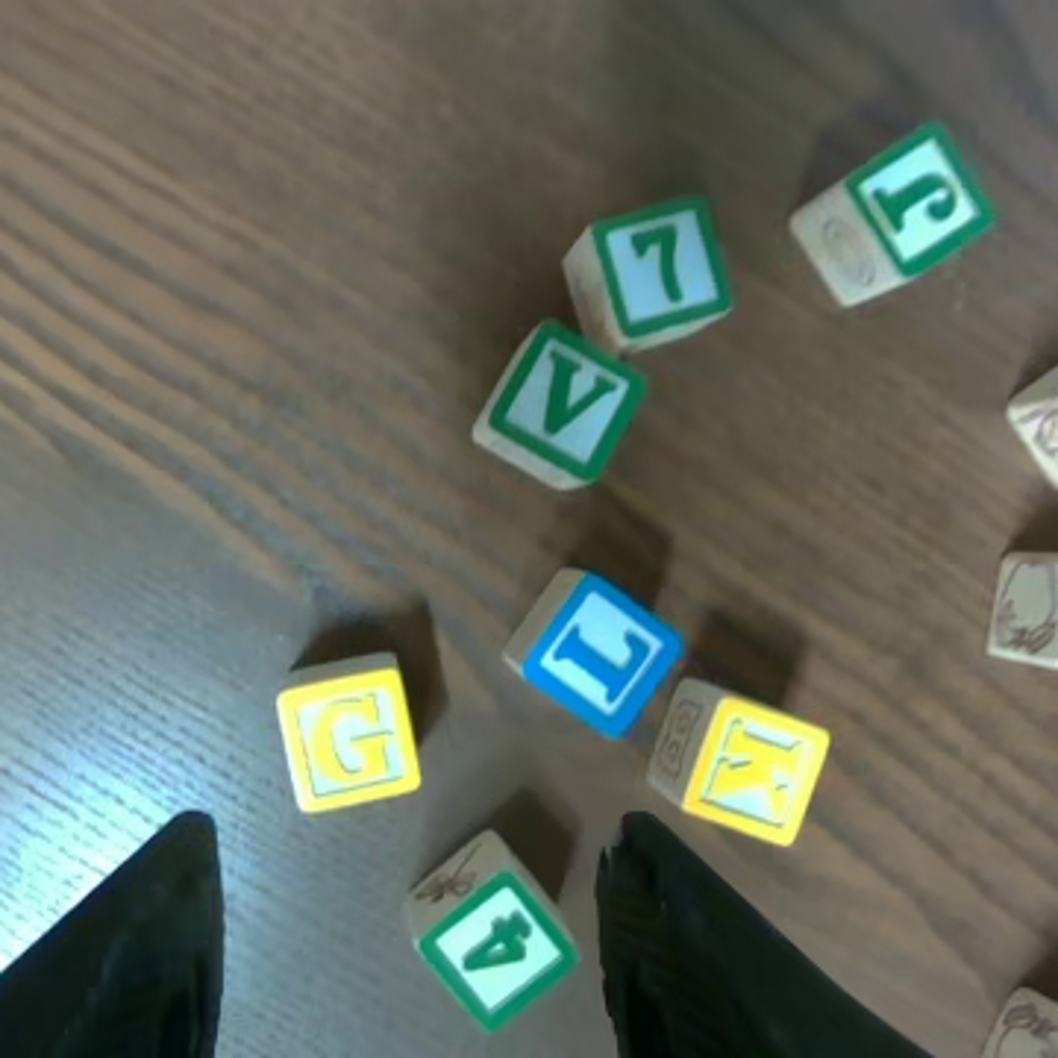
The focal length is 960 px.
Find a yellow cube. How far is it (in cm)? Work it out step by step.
Pixel: (348, 733)
Opposite edges: (333, 666), (362, 804)
Apparent size = √((362 − 333)² + (804 − 666)²) = 141 px
True size ≈ 3.4 cm
Depth = focal length × true size / apparent size = 960 × 3.4 / 141 = 23.1 cm
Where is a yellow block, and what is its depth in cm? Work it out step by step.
Pixel: (765, 747)
Opposite edges: (737, 828), (778, 711)
Apparent size = √((778 − 737)² + (828 − 711)²) = 124 px
True size ≈ 3.0 cm
Depth = focal length × true size / apparent size = 960 × 3.0 / 124 = 23.2 cm
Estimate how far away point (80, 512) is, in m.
0.254
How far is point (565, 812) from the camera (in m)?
0.260
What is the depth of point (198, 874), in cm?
8.5
